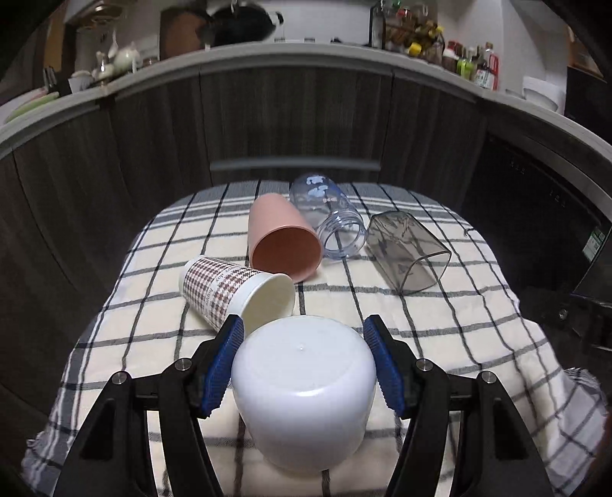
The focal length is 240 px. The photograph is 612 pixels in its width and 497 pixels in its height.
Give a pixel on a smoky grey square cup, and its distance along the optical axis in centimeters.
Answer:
[407,249], 22.7 centimeters

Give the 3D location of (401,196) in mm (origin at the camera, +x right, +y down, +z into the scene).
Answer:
(197, -128, 435)

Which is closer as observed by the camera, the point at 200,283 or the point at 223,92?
the point at 200,283

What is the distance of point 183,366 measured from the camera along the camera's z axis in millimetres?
72

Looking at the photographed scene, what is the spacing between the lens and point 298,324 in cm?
10.5

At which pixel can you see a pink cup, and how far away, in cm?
(283,239), 25.8 cm

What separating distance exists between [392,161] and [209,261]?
76.1 cm

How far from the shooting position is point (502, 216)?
590 mm

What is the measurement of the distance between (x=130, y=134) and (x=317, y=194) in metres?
0.803

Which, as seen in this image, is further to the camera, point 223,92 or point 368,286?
point 223,92

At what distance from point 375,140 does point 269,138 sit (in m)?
0.350

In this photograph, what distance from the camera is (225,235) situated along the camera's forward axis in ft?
1.053

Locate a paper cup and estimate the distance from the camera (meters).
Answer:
[237,294], 0.160 meters

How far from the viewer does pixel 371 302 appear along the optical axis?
0.796 feet

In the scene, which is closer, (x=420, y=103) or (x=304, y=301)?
(x=304, y=301)

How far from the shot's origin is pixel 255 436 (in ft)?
0.270

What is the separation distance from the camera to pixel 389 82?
54.9cm

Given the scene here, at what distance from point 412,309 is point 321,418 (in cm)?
19.9

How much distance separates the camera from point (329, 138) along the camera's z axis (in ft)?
2.267

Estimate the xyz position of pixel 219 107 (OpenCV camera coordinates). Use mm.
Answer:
(-262, -476, 589)

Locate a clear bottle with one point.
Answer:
(327,214)
